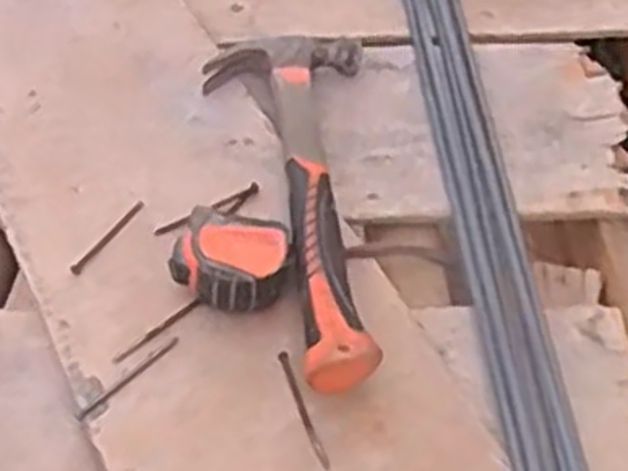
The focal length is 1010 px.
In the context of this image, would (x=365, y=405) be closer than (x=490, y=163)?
Yes

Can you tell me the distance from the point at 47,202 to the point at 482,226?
0.984 ft

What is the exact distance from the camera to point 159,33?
0.83m

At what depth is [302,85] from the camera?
76.2cm

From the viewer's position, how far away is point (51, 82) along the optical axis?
0.79 m

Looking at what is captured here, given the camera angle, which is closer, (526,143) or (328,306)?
(328,306)

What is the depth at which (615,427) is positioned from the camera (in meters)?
0.61

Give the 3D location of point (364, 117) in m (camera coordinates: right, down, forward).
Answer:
(0.038, -0.091, 0.777)

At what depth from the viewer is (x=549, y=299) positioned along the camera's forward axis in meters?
0.69

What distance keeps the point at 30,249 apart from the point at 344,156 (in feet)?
0.77

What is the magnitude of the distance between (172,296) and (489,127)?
0.29 metres

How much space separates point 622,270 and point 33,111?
444mm

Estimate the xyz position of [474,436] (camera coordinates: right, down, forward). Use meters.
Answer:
(0.089, 0.112, 0.585)

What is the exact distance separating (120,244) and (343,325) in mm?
173

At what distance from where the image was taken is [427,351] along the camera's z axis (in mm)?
622

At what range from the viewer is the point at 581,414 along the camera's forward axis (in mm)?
613

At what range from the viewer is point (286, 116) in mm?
745

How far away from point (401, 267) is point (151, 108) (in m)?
0.23

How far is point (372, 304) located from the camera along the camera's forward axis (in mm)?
631

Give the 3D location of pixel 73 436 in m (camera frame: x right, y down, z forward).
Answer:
(-0.135, 0.112, 0.565)

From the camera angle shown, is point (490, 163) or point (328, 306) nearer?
point (328, 306)
